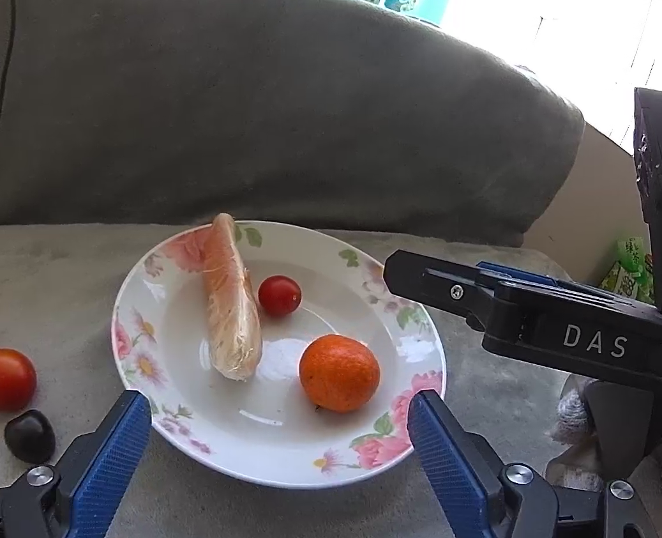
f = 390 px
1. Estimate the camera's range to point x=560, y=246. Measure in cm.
56.0 cm.
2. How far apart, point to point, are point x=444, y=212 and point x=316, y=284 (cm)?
20.4 cm.
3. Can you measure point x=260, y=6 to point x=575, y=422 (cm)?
29.7 cm.
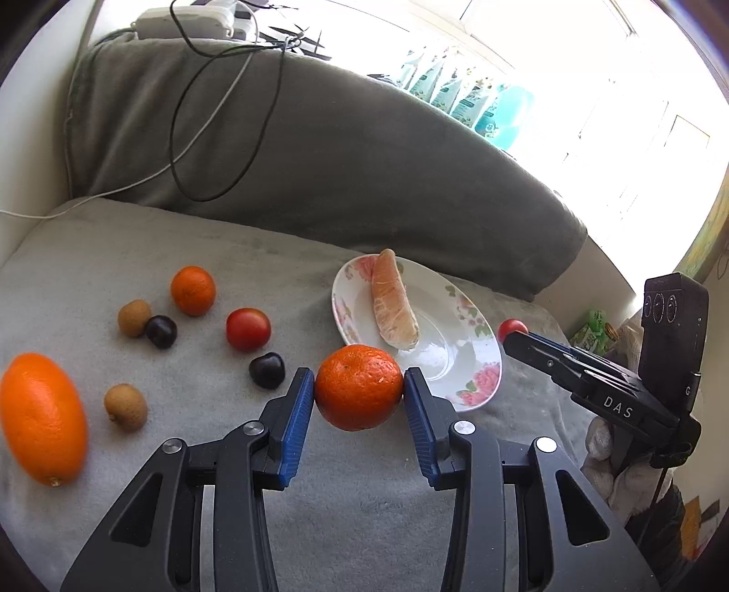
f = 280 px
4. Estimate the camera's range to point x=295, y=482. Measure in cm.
13.8 cm.
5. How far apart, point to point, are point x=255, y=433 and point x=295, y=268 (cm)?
20.9 cm.
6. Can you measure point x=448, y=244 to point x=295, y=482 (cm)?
34.9 cm.
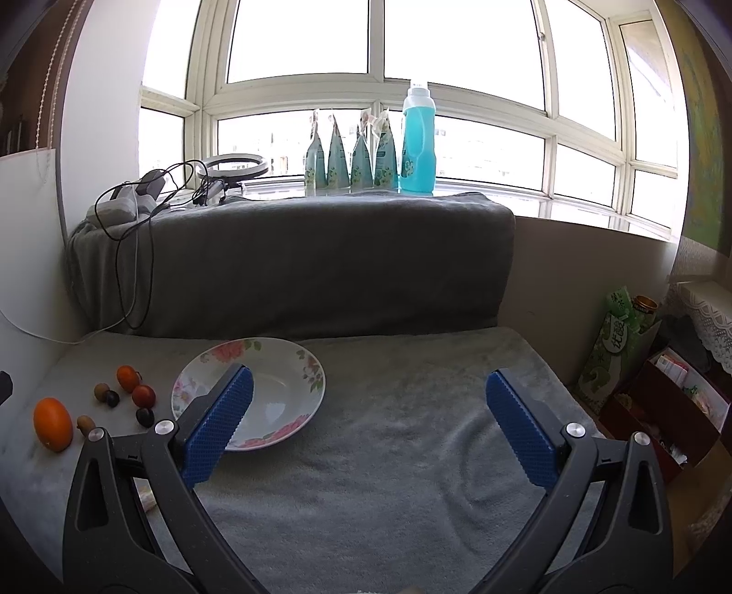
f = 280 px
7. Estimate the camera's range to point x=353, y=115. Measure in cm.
98.0 cm.
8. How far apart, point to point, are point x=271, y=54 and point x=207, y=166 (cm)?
56.5 cm.
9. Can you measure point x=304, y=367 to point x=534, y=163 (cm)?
139.3 cm.
